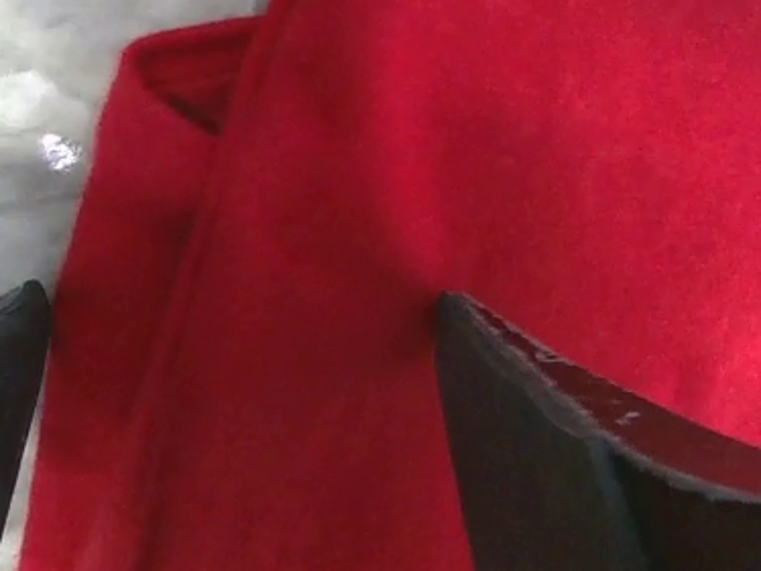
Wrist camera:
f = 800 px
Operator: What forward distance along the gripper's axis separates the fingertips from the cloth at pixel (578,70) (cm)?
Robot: Around 3.8 centimetres to go.
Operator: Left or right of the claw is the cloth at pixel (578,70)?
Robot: That's right.
